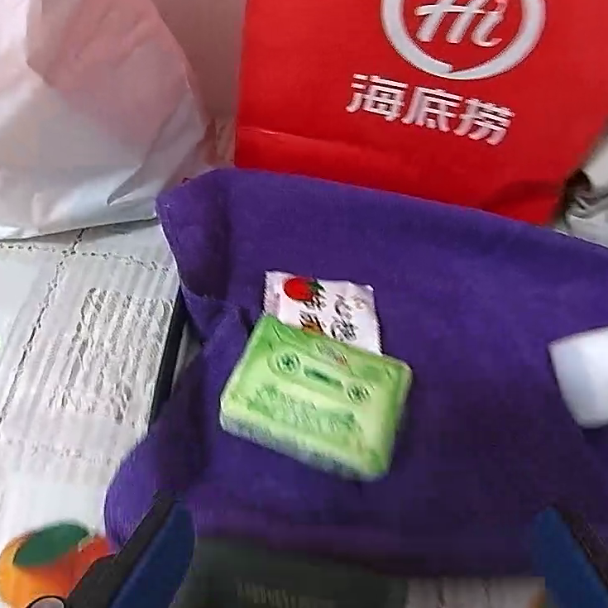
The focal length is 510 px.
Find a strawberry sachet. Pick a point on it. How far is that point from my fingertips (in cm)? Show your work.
Where the fingertips would meet: at (363, 502), depth: about 13.1 cm
Strawberry sachet: at (323, 300), depth: about 27.2 cm
Ahead = object depth - fingertip depth = 27.2 - 13.1 = 14.1 cm
Right of the fingertips: about -2.2 cm
Down from the fingertips: about -7.2 cm
Total distance = sqrt(ahead^2 + right^2 + down^2) = sqrt(14.1^2 + (-2.2)^2 + (-7.2)^2) = 16.0 cm
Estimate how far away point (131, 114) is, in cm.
22.5
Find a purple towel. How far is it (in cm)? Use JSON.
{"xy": [481, 457], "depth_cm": 25.3}
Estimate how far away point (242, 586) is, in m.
0.143
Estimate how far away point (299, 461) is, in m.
0.223
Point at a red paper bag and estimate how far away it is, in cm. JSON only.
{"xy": [456, 27], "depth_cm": 22.1}
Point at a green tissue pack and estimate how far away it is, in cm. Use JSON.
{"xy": [315, 408], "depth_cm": 21.0}
